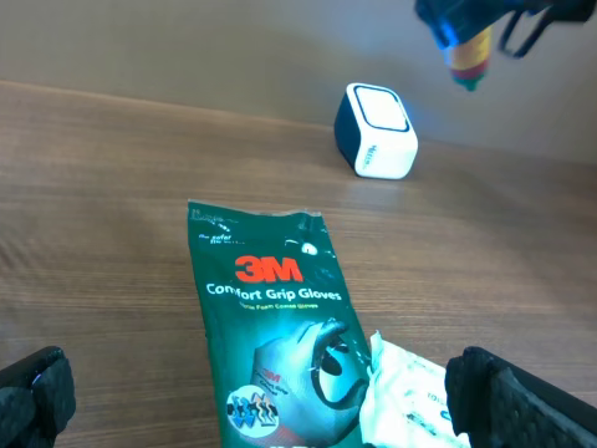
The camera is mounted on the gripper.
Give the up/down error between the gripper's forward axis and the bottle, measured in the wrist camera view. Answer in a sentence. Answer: The bottle is 0.048 m up.
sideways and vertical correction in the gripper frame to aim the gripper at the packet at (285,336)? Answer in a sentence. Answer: Go 0.015 m right and 0.125 m down.
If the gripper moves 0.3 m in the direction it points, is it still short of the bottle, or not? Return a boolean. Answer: true
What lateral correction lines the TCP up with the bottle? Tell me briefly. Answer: 0.206 m right, approximately.
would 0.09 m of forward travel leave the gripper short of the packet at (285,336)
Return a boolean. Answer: true
